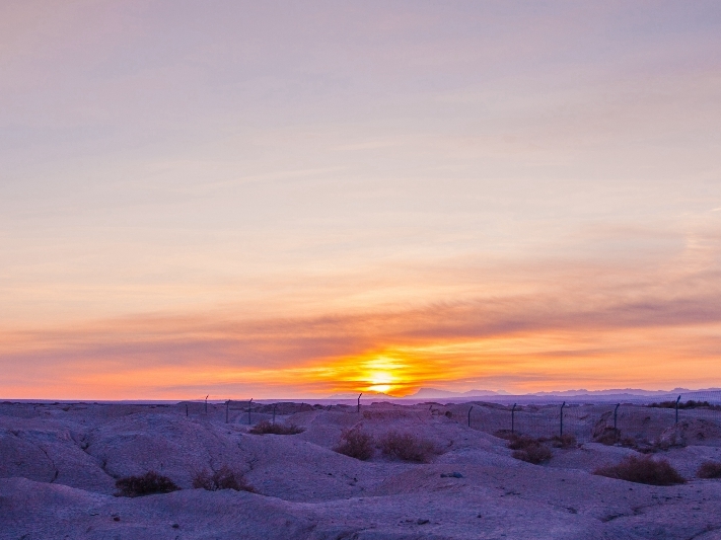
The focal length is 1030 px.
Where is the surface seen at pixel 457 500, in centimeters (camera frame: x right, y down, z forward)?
(184, 439, 1910)

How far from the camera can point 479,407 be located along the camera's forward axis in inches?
2488

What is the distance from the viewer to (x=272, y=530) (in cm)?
1720

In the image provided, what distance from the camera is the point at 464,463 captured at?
23.4 meters

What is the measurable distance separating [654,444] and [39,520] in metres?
26.3

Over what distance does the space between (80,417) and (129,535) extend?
146 feet

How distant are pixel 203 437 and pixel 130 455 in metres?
2.45

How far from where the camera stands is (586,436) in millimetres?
47355

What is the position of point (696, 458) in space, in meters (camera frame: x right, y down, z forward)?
(9.52, 5.38, 28.54)

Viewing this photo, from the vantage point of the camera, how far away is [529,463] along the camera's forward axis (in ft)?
91.9

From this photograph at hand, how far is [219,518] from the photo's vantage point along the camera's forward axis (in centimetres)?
1865

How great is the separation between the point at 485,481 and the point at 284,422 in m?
29.0

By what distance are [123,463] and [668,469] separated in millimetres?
15204

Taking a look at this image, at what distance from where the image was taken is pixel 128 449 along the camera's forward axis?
30.6 m

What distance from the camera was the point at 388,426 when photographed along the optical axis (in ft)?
120

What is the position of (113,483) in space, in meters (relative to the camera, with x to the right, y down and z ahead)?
(-6.61, 5.78, 27.44)

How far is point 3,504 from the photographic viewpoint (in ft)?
65.7
